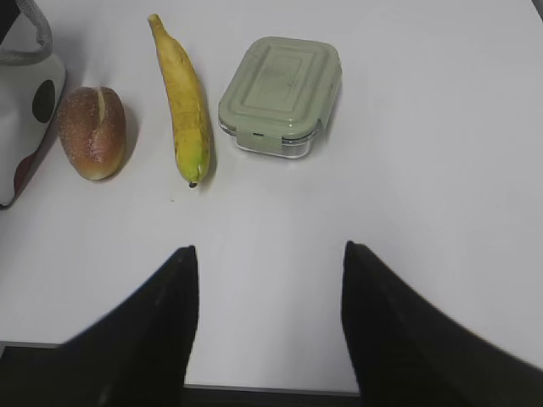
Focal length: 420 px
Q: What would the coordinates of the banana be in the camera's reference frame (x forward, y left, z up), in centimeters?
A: (43.1, 8.5, 6.4)
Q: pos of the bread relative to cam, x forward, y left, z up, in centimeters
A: (42.0, 18.3, 7.6)
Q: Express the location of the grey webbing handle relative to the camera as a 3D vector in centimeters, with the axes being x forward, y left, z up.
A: (38.5, 24.1, 12.0)
